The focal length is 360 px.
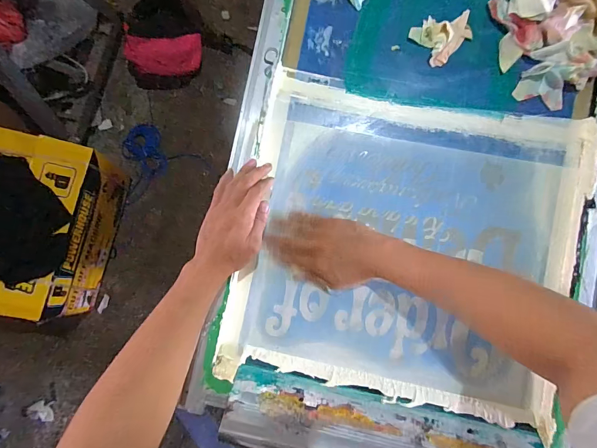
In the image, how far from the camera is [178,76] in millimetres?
1578

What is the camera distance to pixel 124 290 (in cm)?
148.9

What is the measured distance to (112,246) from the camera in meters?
1.44

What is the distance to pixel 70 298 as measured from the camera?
118.8 cm

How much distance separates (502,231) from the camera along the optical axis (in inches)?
20.18

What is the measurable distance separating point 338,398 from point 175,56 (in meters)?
1.57

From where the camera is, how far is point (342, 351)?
0.51m

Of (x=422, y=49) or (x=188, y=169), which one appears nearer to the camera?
(x=422, y=49)

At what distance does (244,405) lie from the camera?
44.8 cm

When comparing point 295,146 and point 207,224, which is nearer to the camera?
point 207,224

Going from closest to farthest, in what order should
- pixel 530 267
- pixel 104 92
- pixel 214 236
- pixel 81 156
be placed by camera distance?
pixel 214 236, pixel 530 267, pixel 81 156, pixel 104 92

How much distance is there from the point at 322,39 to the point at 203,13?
1360 millimetres

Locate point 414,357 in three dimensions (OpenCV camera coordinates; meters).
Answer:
(0.165, 0.189, 0.505)

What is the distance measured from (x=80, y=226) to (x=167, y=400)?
955mm

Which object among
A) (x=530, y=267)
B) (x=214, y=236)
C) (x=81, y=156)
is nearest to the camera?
(x=214, y=236)

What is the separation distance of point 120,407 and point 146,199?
4.293 feet

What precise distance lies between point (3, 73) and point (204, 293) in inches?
56.69

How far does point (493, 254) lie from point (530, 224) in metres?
0.07

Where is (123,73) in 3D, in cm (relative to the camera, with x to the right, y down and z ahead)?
(-75.9, -65.5, 154.6)

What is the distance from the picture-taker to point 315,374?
49.4cm

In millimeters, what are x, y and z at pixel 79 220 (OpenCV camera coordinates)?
(-690, -12, 1121)

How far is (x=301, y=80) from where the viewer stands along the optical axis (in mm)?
546
